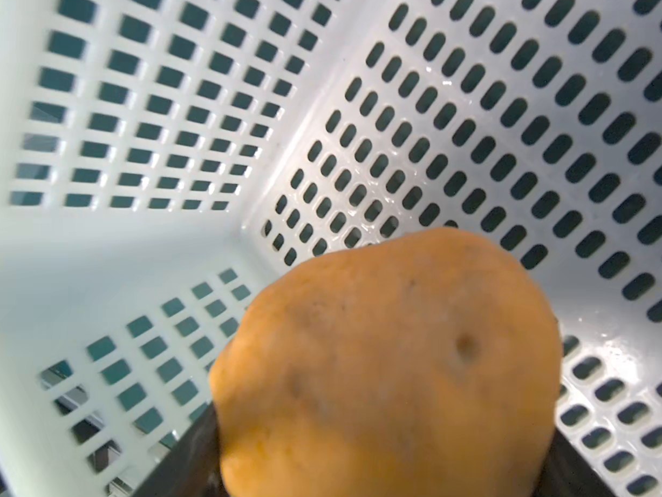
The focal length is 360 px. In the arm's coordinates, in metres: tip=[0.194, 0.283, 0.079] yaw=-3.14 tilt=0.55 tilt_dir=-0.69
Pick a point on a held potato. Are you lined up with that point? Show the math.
Held potato: at (387, 384)
Going straight down, the gripper lands at: (362, 423)
Offset right in the image ~ 0.014 m
Offset up in the image ~ 0.023 m
Image right, in the arm's axes = (cos(yaw), sin(yaw)) = (cos(-3.14), sin(-3.14)) = (-1.000, -0.002)
Image up, in the arm's axes = (-sin(yaw), cos(yaw)) = (0.002, -1.000)
Move = offset right * image right + offset up * image up = 0.014 * (-1.000, -0.002) + 0.023 * (0.002, -1.000) = (-0.014, -0.023) m
Goal = tip + move = (0.194, 0.283) + (-0.014, -0.023) = (0.180, 0.260) m
Length of the move = sqrt((-0.014)**2 + (-0.023)**2) = 0.027 m
Lined up (within 0.02 m)? 0.027 >= 0.02, so no
